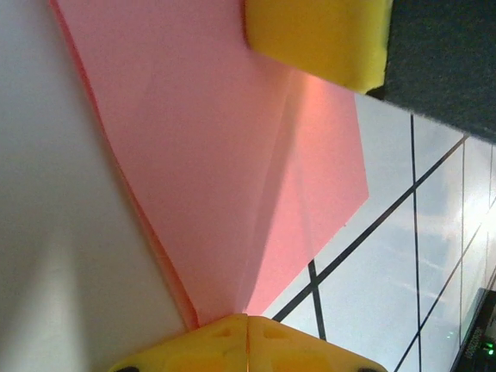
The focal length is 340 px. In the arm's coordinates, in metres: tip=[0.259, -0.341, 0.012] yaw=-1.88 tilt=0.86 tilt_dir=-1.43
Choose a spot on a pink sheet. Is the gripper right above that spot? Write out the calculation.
Pink sheet: at (235, 146)
Where the gripper would land: (234, 327)
Gap right in the image ≈ 0.000 m
Gap up in the image ≈ 0.050 m
Image right, in the arm's axes = (cos(yaw), sin(yaw)) = (cos(-1.88), sin(-1.88)) = (-0.304, -0.953)
Image up, in the arm's axes = (-sin(yaw), cos(yaw)) = (0.953, -0.304)
Move = gap right · image right + gap up · image up = 0.000 · (-0.304, -0.953) + 0.050 · (0.953, -0.304) = (0.048, -0.015) m
Target = tip + move = (0.259, -0.341) + (0.048, -0.015) = (0.307, -0.356) m
Length of the move = √(0.048² + (-0.015)²) = 0.050 m
Lined up (within 0.02 m)? 0.050 ≥ 0.02, so no
